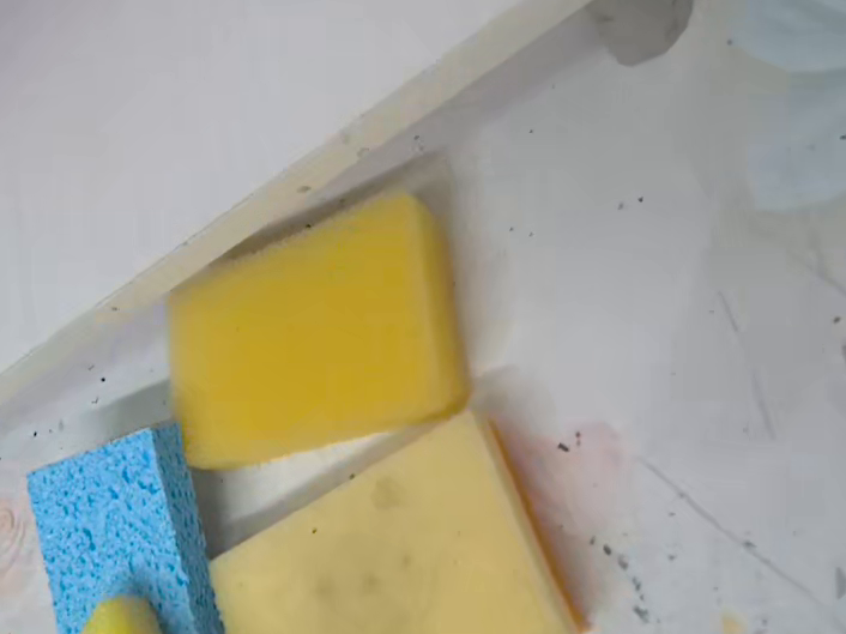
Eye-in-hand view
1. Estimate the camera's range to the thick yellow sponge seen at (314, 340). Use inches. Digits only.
11
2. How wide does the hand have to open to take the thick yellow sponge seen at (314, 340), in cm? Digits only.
7
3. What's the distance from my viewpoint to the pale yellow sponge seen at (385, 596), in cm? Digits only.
26
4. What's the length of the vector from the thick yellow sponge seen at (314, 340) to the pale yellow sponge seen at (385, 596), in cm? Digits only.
9
